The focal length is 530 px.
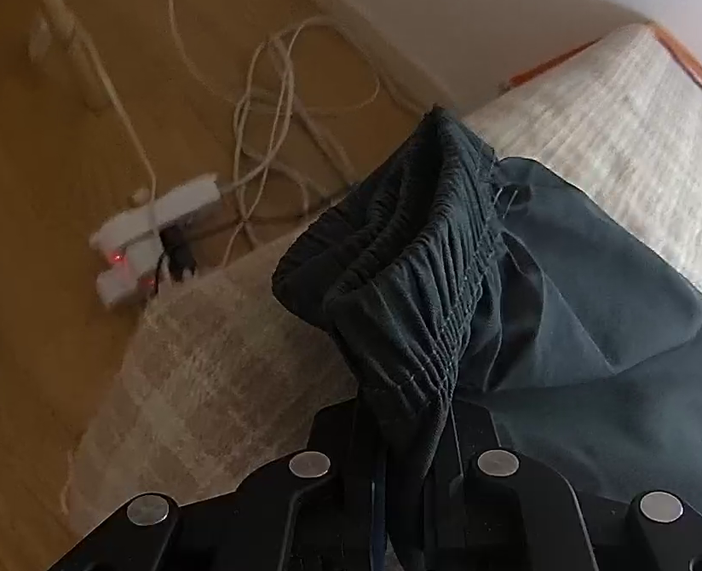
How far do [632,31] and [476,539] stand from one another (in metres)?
0.526

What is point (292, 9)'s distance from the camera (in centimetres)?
71.9

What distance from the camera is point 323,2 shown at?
74.2 cm

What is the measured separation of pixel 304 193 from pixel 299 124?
10.2 cm

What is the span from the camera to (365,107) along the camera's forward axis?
2.280 feet

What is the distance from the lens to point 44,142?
1.660ft

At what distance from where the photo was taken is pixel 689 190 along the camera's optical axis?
0.294m

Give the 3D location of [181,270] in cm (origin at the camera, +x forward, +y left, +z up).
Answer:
(47.4, 15.8, 1.1)

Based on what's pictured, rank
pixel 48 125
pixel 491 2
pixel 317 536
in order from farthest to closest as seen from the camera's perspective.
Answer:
pixel 491 2
pixel 48 125
pixel 317 536

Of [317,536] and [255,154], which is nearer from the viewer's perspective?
[317,536]

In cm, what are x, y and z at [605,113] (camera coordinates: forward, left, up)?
(29.0, -15.9, 10.6)

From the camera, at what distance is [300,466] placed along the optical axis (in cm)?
8.4

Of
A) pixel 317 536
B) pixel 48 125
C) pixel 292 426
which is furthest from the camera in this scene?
pixel 48 125

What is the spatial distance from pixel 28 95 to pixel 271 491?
62.8cm

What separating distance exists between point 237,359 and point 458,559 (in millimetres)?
91

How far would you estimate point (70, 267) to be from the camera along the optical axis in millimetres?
475

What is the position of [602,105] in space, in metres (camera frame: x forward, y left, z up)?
(0.295, -0.160, 0.113)

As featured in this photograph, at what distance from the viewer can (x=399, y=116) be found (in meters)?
0.714

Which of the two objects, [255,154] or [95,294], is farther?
[255,154]

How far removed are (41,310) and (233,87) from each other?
357 millimetres

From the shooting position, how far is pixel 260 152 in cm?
59.8

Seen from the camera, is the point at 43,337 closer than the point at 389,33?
Yes

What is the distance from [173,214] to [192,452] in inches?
14.87
